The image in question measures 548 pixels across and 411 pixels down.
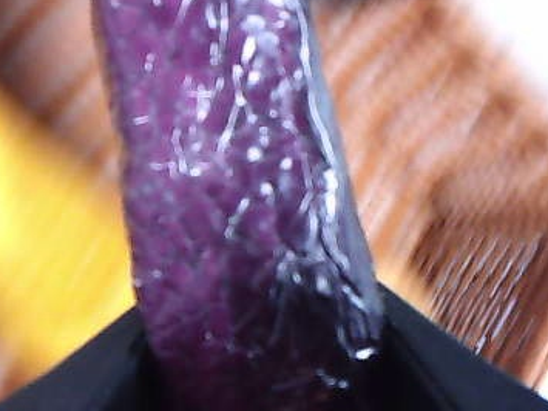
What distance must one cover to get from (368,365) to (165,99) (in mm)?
46

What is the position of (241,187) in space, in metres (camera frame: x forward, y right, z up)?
(0.093, -0.004, 0.002)

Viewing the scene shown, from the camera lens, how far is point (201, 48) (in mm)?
94

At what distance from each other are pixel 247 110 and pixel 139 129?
15mm

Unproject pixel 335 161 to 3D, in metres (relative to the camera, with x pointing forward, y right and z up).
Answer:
(0.097, 0.009, 0.006)

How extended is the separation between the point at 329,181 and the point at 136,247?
0.093 feet

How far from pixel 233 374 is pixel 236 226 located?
20mm

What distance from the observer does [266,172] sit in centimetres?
9.3

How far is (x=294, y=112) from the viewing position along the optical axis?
0.311 feet

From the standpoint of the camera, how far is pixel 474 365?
87mm

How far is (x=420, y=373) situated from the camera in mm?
88

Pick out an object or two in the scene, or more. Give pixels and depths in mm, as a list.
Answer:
- eggplant (230,166): 94 mm

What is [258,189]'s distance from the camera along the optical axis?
0.306 ft

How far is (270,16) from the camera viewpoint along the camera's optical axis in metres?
0.095

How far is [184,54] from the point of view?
0.095 meters
